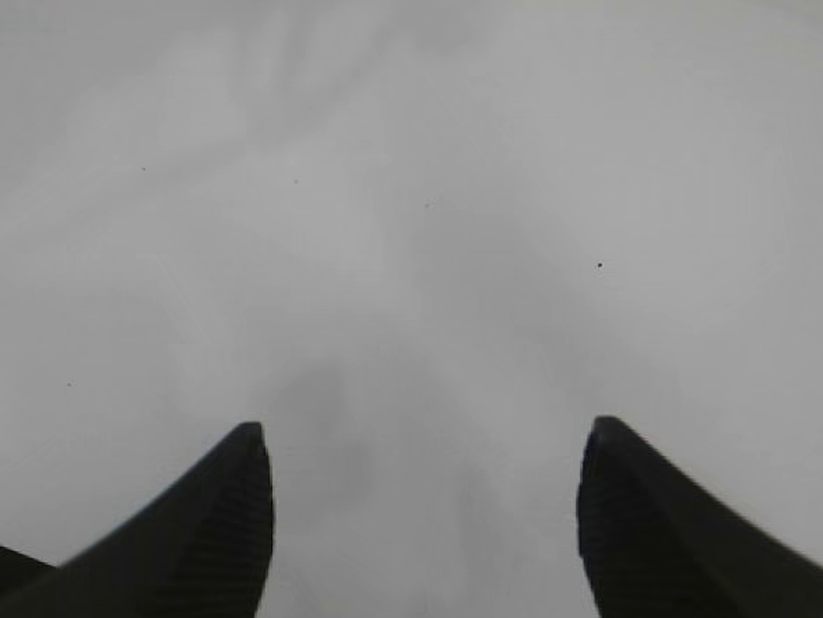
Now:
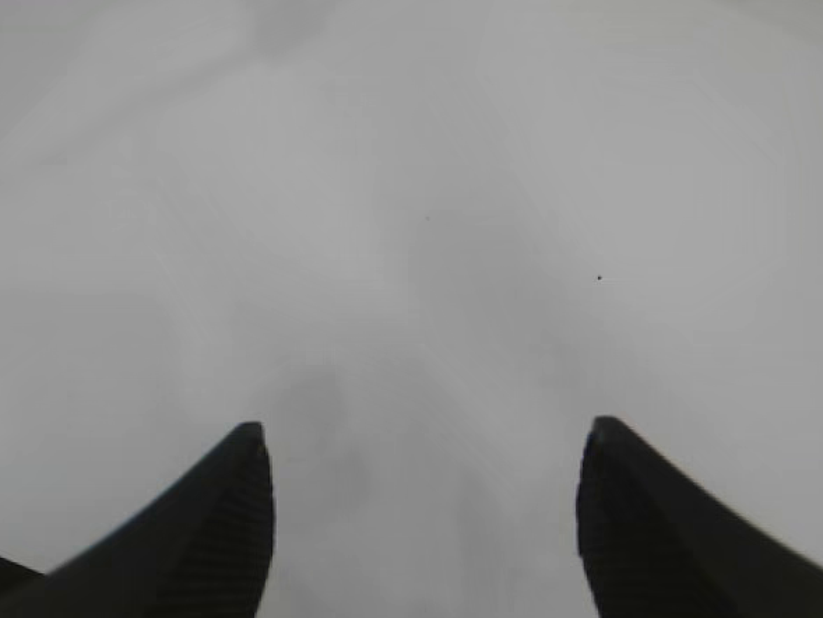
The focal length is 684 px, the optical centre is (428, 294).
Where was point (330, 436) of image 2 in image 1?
[329, 430]
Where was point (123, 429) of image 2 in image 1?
[123, 424]
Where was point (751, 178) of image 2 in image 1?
[751, 168]
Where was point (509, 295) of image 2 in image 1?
[507, 288]
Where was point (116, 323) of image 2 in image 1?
[115, 318]
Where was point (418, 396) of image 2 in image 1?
[417, 390]
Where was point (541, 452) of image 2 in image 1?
[540, 445]
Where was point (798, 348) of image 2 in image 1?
[799, 340]
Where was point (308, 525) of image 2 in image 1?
[308, 518]
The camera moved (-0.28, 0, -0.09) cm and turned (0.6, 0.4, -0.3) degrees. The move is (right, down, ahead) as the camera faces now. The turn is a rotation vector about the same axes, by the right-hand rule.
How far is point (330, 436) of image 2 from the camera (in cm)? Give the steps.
In image 1: (329, 430)
Lens distortion: small
With the camera's turn undone = (329, 430) rotated by (-0.6, -0.4, 0.3) degrees = (323, 437)
Disparity in x = 323 - 330 = -7 px, too small to triangulate
Depth by eye ≈ 27.6 cm
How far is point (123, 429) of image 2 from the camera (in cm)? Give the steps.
In image 1: (123, 424)
Lens distortion: small
With the camera's turn undone = (123, 424) rotated by (-0.6, -0.4, 0.3) degrees = (116, 430)
Disparity in x = 116 - 123 = -7 px, too small to triangulate
Depth by eye ≈ 27.8 cm
